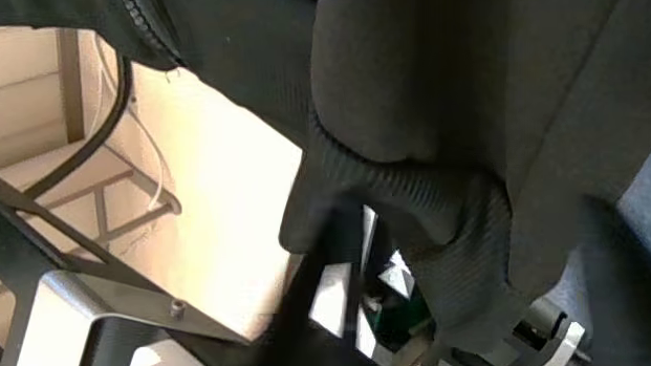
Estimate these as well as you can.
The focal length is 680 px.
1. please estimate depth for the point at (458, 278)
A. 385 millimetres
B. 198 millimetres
B.
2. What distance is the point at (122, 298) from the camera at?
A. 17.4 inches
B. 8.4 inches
A.
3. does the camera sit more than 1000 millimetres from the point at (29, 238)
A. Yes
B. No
B.
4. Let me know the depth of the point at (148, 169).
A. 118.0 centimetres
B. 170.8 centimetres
B.
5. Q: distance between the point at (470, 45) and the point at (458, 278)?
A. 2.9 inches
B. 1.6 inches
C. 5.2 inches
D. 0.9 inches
A.
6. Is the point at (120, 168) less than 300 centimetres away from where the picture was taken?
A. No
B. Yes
B.
